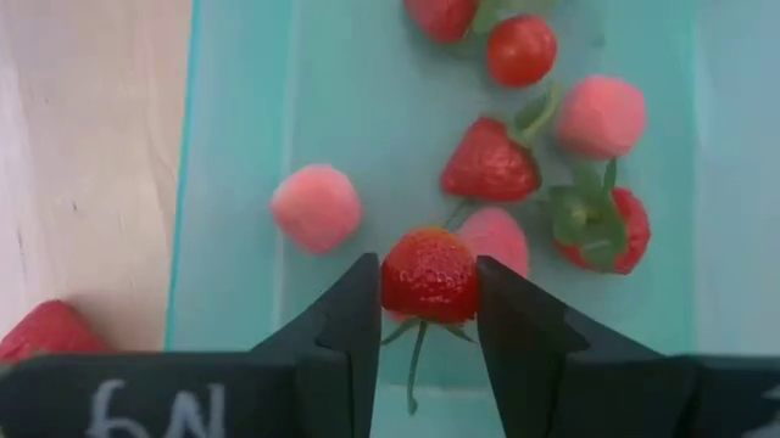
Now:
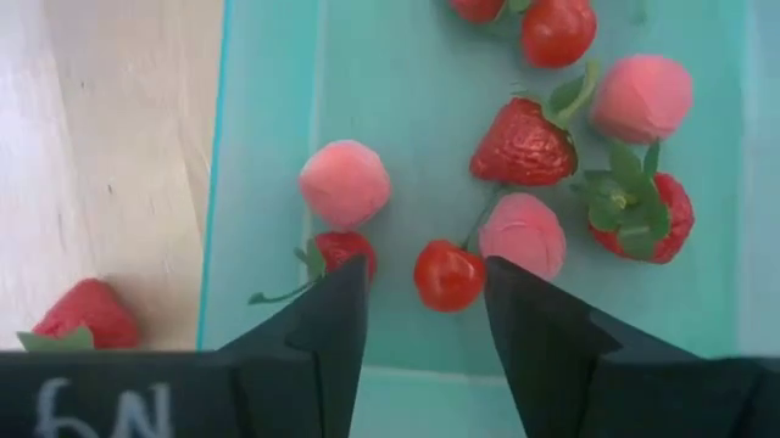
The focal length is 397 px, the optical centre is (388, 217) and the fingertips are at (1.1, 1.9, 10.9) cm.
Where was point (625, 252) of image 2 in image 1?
[589, 264]
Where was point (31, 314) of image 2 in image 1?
out of view
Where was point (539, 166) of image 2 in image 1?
[505, 182]
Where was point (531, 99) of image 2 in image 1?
[497, 118]
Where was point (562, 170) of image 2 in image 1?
[527, 187]
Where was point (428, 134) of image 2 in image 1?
[399, 152]
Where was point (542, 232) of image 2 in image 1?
[510, 247]
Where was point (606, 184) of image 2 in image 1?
[568, 200]
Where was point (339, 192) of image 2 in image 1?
[311, 218]
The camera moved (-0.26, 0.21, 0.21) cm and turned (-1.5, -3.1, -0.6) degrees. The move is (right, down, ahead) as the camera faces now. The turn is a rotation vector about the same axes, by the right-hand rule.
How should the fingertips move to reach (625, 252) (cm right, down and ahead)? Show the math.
In image 1: (589, 264)
Lens distortion: small
Corrected for the turn = (589, 264) rotated by (1.5, 3.1, 0.6) degrees = (616, 257)
Parallax in x = 616 - 625 = -9 px, too small to triangulate
Depth ≈ 13.5 cm
Right of the camera = (x - centre x) * depth / focal length = (625 - 388) * 13.5 / 397 = 8.1 cm
Down from the camera = (y - centre y) * depth / focal length = (252 - 217) * 13.5 / 397 = 1.2 cm
Offset = (right, down, depth) - fingertips = (8.1, 1.2, 13.5) - (1.1, 1.9, 10.9) = (7.0, -0.7, 2.6) cm
If I closed now, would that point be between the fingertips? no
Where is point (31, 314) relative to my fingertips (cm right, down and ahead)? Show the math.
In image 1: out of view, so can't triangulate
Depth ≈ 15.7 cm
Right of the camera ≈ -14.4 cm
Down from the camera ≈ 3.9 cm
Offset = (right, down, depth) - fingertips = (-14.4, 3.9, 15.7) - (1.1, 1.9, 10.9) = (-15.5, 2.0, 4.8) cm
If I closed now, would that point be between the fingertips? no
